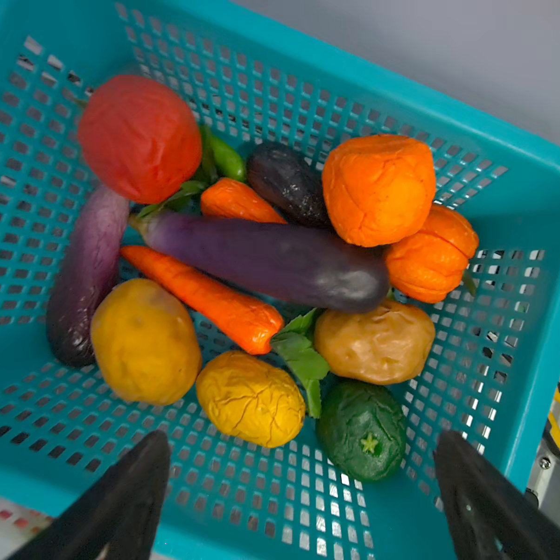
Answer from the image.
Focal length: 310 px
**For someone standing across from the camera and looking straight back at it, is the eggplant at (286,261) to the left or right of the orange at (380,170)?
(1) left (2) right**
2

**If the photo were rotated 180 degrees, would the eggplant be to the right or left of the orange at (380,170)?
(1) left (2) right**
2

**Which of the eggplant or the orange at (380,170) leaves more empty space between itself and the bottom of the image?
(1) the orange (2) the eggplant**
1

